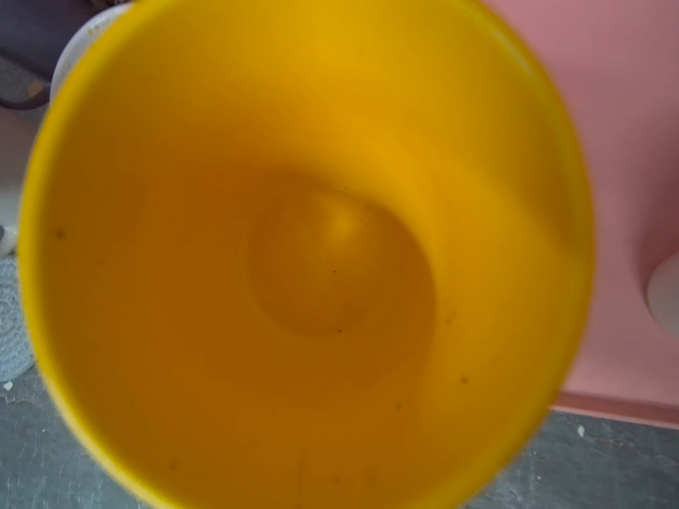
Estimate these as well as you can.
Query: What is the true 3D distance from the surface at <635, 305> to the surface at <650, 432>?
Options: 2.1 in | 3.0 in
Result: 3.0 in
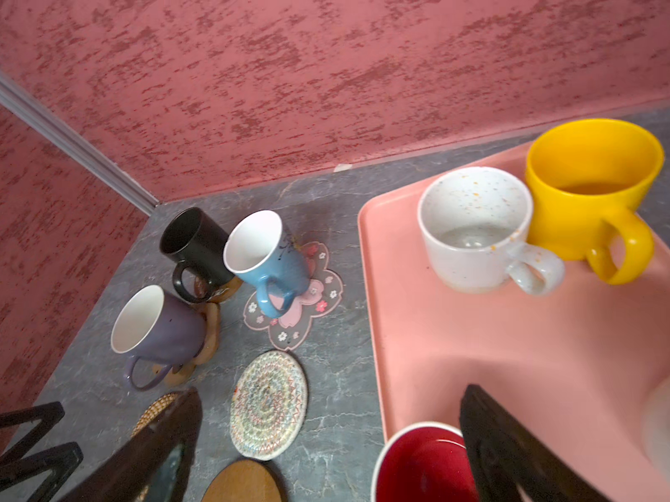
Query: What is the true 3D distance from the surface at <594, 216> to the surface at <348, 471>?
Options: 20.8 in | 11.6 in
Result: 11.6 in
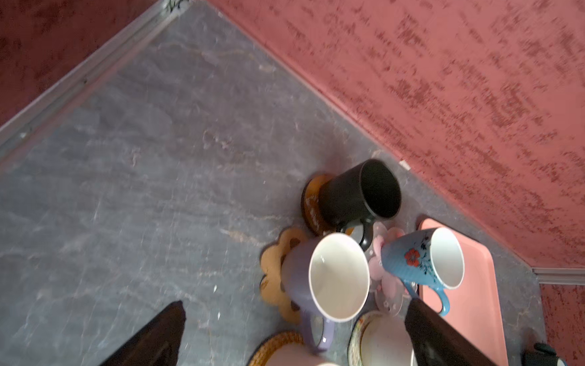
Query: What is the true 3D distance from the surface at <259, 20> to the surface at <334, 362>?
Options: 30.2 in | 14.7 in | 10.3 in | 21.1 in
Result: 21.1 in
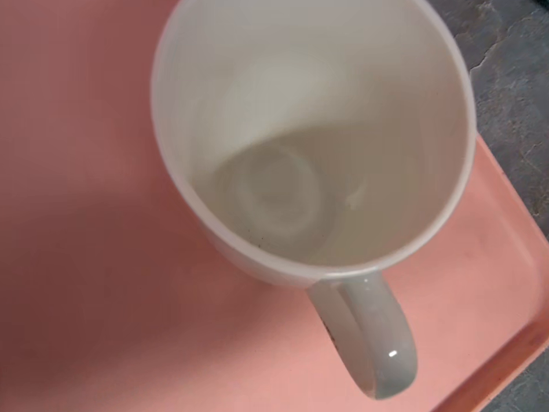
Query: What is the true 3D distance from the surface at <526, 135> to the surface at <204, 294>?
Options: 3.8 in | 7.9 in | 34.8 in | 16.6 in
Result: 7.9 in
